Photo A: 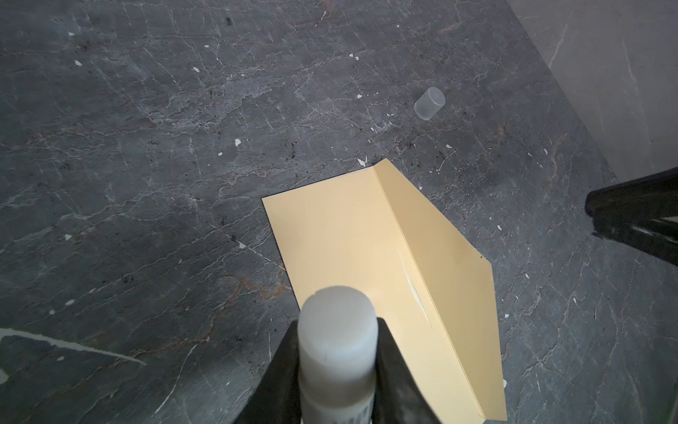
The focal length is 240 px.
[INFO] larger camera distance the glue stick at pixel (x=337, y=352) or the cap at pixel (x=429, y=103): The cap.
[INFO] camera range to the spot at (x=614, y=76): 44.6 cm.
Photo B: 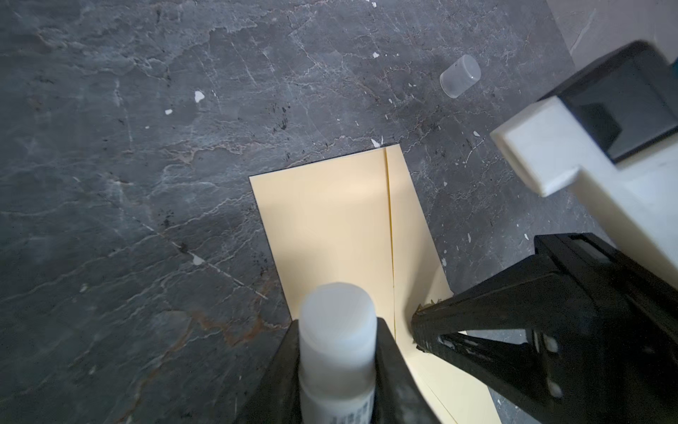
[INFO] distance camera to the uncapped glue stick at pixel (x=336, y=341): 6.3 cm.
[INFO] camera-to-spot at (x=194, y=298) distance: 10.3 cm.
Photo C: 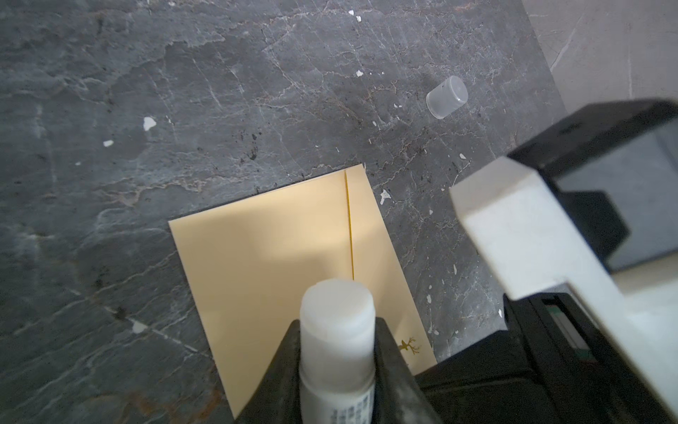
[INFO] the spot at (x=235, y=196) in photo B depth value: 12.0 cm.
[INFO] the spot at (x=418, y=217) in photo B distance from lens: 17.2 cm.
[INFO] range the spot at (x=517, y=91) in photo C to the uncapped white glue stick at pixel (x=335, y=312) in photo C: 40.8 cm.
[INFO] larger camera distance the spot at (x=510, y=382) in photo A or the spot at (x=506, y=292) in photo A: The spot at (x=506, y=292) in photo A.
